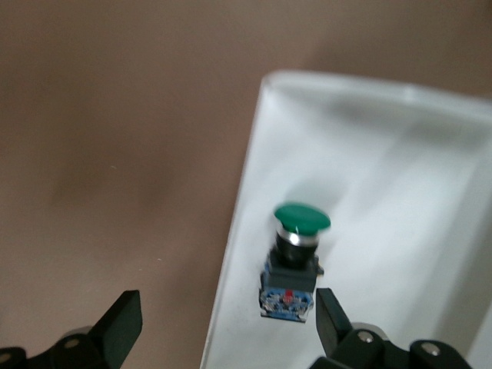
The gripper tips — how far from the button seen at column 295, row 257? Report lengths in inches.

4

